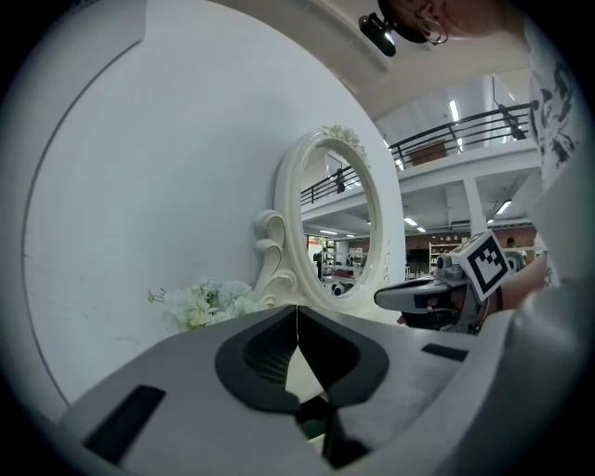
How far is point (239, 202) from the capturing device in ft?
1.012

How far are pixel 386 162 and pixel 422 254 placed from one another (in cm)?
612.0

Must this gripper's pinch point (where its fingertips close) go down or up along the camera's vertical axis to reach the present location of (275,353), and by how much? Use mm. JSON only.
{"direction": "down", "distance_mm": 23}

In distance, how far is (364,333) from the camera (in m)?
0.063

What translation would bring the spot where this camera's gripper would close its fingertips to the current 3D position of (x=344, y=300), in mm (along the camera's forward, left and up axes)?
(301, -143, -144)

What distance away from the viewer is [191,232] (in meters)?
0.249

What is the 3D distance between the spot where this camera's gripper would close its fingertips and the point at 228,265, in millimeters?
238

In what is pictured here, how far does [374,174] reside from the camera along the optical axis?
0.583 metres

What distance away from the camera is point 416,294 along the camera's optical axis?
14.3cm

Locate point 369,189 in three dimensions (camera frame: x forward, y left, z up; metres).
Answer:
(0.602, -0.344, 0.233)

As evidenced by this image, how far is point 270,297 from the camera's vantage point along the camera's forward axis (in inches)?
11.22

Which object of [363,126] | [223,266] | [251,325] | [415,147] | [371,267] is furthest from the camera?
[415,147]

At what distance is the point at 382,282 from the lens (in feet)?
1.889

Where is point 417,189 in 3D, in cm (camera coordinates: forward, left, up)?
(223.2, -244.1, 99.5)

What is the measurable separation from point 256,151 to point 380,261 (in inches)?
24.54

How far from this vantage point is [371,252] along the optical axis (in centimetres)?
59.8

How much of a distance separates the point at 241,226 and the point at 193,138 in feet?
0.803

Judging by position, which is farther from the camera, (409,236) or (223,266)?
(409,236)

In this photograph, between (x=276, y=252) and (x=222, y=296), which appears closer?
(x=222, y=296)

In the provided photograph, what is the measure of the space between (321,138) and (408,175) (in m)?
3.066

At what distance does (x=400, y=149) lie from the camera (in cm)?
259.1

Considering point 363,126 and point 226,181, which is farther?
point 363,126

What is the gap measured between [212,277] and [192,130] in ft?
1.151

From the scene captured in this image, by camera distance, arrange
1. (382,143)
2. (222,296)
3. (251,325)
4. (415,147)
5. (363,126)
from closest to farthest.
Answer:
1. (251,325)
2. (222,296)
3. (363,126)
4. (382,143)
5. (415,147)

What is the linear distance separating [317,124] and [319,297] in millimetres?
633

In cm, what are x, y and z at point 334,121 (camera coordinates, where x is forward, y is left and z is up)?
(55.3, -18.2, 56.8)

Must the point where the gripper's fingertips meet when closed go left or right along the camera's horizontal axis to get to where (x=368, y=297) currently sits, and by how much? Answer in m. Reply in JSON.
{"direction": "right", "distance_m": 0.271}
